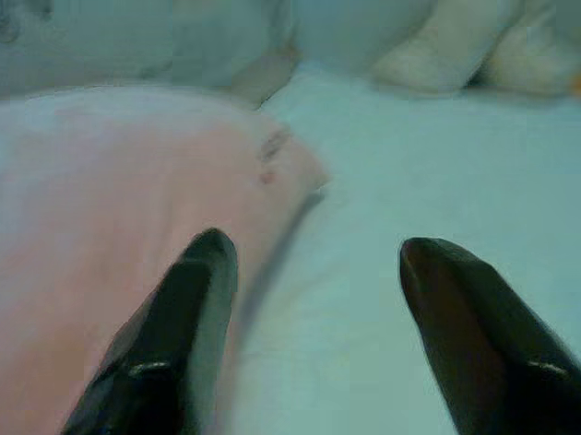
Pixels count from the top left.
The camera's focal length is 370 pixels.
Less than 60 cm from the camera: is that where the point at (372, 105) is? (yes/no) No
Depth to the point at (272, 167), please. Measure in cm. Approximately 28.9 cm
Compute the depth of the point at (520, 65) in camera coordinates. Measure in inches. Approximately 34.0 in
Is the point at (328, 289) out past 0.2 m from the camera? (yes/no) Yes
